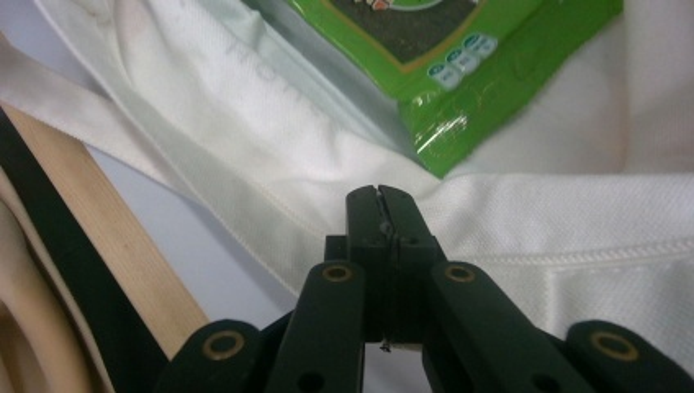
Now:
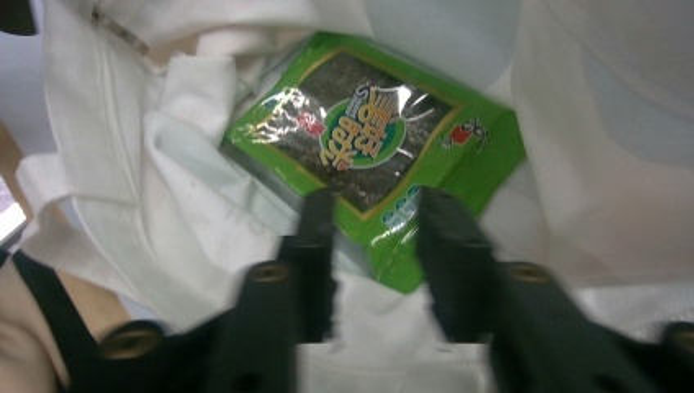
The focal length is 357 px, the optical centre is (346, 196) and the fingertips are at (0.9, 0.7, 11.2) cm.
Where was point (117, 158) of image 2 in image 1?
out of view
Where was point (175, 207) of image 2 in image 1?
[159, 33]
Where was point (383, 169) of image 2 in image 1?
[434, 13]
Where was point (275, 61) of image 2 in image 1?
out of view
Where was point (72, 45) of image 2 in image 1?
out of view
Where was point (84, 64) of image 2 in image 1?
out of view
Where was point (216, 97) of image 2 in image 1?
out of view
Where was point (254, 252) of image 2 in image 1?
[263, 104]
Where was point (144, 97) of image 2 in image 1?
out of view
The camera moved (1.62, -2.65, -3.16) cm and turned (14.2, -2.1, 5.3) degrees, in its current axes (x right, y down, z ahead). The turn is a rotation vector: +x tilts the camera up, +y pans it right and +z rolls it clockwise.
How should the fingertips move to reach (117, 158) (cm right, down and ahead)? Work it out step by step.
In image 1: out of view, so can't triangulate
Estimated depth ~ 17.3 cm
Right of the camera = (x - centre x) * depth / focal length = (117 - 346) * 17.3 / 357 = -11.1 cm
Down from the camera = (y - centre y) * depth / focal length = (158 - 196) * 17.3 / 357 = -1.8 cm
Offset = (right, down, depth) - fingertips = (-11.1, -1.8, 17.3) - (0.9, 0.7, 11.2) = (-12.0, -2.5, 6.1) cm
Between the fingers? no
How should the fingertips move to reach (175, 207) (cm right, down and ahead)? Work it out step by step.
In image 1: (159, 33)
Lens distortion: small
Corrected for the turn = (159, 33) rotated by (-14.2, 2.1, -5.3) degrees = (179, 148)
Disparity in y = 148 - 207 = -59 px
Pixels from centre = 148 - 196 = -48 px
Depth = (focal length * move down - pixels from centre * move ahead) / disparity = (357 * (-2.65) - (-48) * (-3.16)) / (-59) = (-946.05 - 151.68) / (-59) = -1097.73 / (-59) = 18.6 cm
Right of the camera = (x - centre x) * depth / focal length = (175 - 346) * 18.6 / 357 = -8.9 cm
Down from the camera = (y - centre y) * depth / focal length = (207 - 196) * 18.6 / 357 = 0.6 cm
Offset = (right, down, depth) - fingertips = (-8.9, 0.6, 18.6) - (0.9, 0.7, 11.2) = (-9.8, -0.1, 7.4) cm
Between the fingers? no
